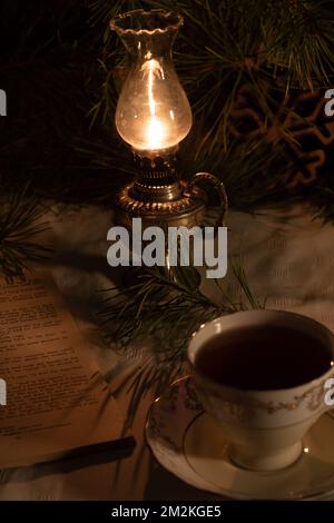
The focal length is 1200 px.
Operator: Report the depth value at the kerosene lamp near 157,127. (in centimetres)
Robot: About 99.1 cm from the camera.
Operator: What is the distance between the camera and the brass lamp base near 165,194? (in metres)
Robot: Looks like 0.985 m.
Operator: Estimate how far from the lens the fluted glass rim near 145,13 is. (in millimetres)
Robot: Somewhere near 1001 mm.
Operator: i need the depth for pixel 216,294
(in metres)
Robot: It's about 1.018 m away.
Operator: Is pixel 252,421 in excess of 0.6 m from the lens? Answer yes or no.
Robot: yes
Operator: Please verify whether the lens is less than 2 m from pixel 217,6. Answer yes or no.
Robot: yes
